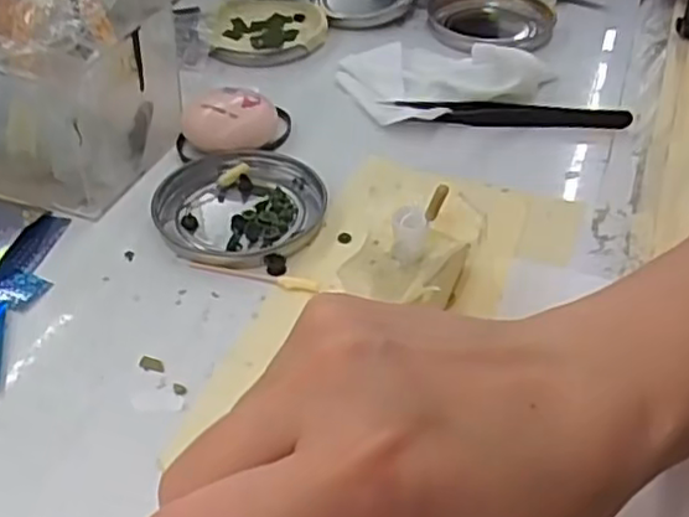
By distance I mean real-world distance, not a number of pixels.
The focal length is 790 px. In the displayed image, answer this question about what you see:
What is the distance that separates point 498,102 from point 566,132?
1.57 inches

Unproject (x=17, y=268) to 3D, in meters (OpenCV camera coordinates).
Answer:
(-0.142, 0.004, 0.335)

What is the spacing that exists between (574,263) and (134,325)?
18.8 centimetres

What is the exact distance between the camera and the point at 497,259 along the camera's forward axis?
1.129ft

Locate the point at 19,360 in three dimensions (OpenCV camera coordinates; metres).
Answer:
(-0.127, 0.040, 0.299)

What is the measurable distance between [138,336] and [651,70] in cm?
34.6

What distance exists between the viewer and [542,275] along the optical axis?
33.8 cm

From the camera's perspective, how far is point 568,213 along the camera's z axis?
0.375 m

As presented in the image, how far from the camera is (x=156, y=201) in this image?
0.370m

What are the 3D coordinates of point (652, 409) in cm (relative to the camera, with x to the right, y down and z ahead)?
(7.4, 3.6, 19.3)

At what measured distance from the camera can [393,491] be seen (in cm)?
14.4

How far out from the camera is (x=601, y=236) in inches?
14.29

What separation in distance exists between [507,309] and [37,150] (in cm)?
22.0

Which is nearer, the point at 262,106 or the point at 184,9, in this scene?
the point at 262,106

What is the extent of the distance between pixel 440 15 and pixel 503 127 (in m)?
0.136

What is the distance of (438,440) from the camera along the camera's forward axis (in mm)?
153

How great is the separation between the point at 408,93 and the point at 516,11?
14.1 centimetres

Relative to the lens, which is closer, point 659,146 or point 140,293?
point 140,293

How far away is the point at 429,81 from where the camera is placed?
0.449m

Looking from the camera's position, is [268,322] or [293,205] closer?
[268,322]

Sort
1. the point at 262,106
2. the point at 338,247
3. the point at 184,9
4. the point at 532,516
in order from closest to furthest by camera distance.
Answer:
1. the point at 532,516
2. the point at 338,247
3. the point at 262,106
4. the point at 184,9

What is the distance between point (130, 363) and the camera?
299 mm

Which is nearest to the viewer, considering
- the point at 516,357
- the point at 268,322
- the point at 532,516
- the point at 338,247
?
the point at 532,516
